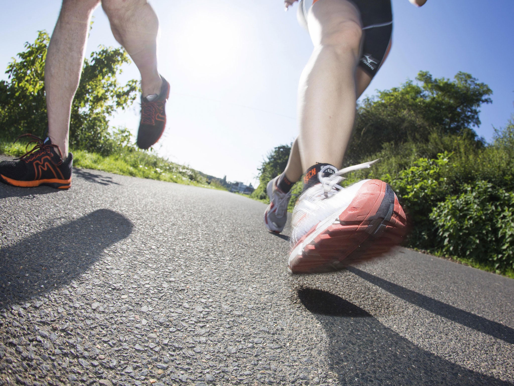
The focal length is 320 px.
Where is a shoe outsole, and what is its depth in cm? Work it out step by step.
Pixel: (352, 232)
Edges: (291, 271), (399, 203)
Span in the image = √((399 - 291)² + (271 - 203)²) = 128 px
True span ≈ 20.2 cm
Distance = focal length · true span / span in the image = 320 · 20.2 / 128 = 50.5 cm
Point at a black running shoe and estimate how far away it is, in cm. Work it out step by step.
Pixel: (152, 118)
Edges: (143, 148), (164, 79)
Span in the image = √((164 - 143)² + (148 - 79)²) = 72 px
True span ≈ 25.7 cm
Distance = focal length · true span / span in the image = 320 · 25.7 / 72 = 114.2 cm
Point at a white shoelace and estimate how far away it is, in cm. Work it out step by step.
Pixel: (338, 177)
Edges: (322, 186), (379, 158)
Span in the image = √((379 - 322)² + (186 - 158)²) = 64 px
True span ≈ 11.6 cm
Distance = focal length · true span / span in the image = 320 · 11.6 / 64 = 58.0 cm
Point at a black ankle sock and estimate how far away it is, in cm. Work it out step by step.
Pixel: (314, 172)
Edges: (303, 183), (332, 164)
Span in the image = √((332 - 303)² + (183 - 164)²) = 35 px
True span ≈ 6.6 cm
Distance = focal length · true span / span in the image = 320 · 6.6 / 35 = 60.3 cm
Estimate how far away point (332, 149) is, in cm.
61.6
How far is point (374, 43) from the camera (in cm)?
78.2
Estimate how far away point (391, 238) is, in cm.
50.8
